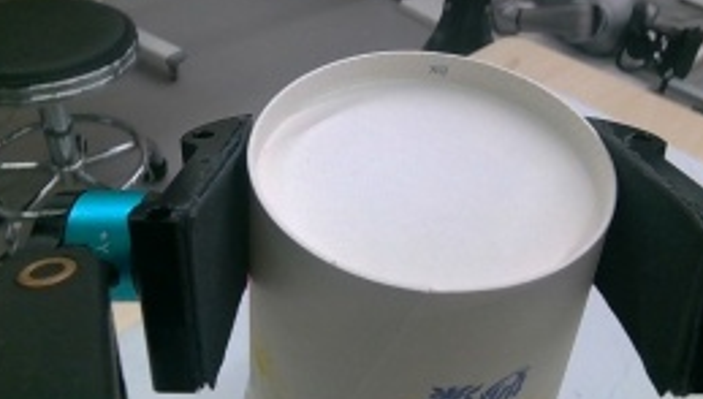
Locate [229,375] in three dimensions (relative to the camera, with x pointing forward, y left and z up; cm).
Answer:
(30.3, 6.1, -8.8)

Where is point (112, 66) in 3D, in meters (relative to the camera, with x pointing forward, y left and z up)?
(0.939, 0.385, 0.216)

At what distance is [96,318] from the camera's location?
0.06 meters

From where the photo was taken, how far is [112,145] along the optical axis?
1356 mm

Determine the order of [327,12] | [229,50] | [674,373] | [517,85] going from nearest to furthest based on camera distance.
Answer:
1. [674,373]
2. [517,85]
3. [229,50]
4. [327,12]

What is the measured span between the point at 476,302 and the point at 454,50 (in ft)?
4.57

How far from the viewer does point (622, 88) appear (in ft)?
1.92

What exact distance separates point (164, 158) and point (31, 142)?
0.34m

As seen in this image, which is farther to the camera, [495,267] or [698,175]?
[698,175]

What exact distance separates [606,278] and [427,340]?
0.121 ft

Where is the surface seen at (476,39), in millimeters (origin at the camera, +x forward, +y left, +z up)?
(1373, -298, 383)

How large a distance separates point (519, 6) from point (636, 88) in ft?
4.76

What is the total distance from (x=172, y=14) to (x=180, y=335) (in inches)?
80.35

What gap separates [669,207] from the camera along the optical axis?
3.10 inches

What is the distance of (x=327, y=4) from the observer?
209.6 cm

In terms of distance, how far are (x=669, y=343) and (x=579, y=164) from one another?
3.0 centimetres

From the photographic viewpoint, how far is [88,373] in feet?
0.18

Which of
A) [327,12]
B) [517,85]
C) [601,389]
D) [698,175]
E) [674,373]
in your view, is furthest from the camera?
[327,12]

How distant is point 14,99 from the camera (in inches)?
34.26

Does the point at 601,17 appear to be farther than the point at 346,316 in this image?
Yes

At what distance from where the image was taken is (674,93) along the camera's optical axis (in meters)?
1.81

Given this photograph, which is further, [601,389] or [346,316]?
[601,389]

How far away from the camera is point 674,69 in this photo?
1722 mm
